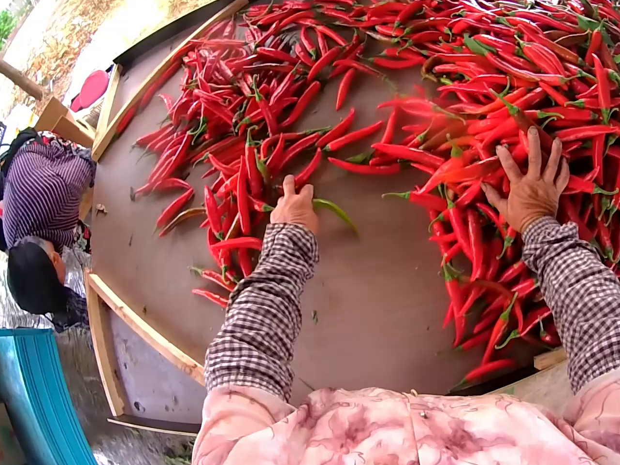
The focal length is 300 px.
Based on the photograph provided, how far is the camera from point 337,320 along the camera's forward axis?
507mm

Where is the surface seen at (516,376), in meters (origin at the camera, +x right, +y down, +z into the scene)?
(0.366, 0.274, 0.403)

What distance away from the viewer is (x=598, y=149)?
0.289 metres

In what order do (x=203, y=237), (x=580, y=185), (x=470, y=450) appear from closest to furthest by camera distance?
1. (x=470, y=450)
2. (x=580, y=185)
3. (x=203, y=237)

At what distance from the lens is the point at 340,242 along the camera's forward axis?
1.737 ft

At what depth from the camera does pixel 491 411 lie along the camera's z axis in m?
0.195

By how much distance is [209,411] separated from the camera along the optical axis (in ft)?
0.754

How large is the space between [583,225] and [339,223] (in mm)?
426

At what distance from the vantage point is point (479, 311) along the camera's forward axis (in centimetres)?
43.6

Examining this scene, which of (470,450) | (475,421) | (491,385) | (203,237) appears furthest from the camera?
(203,237)

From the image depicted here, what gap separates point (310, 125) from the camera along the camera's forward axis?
582mm

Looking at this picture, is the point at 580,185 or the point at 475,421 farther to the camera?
the point at 580,185

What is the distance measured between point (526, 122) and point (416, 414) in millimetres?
412

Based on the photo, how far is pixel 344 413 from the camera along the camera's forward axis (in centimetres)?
25.6

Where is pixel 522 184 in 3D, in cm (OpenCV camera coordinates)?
(29.8, -7.1, 34.1)

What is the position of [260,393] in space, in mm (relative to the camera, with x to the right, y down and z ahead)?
(-54, 151, 251)

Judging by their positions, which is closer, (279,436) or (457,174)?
(279,436)

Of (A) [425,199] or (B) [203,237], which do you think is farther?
(B) [203,237]

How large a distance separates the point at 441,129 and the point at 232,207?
0.417 m

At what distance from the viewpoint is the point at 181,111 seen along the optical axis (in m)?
0.628

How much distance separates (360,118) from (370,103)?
4.1 cm

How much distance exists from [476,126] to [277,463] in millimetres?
536

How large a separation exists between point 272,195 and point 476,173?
1.188 ft
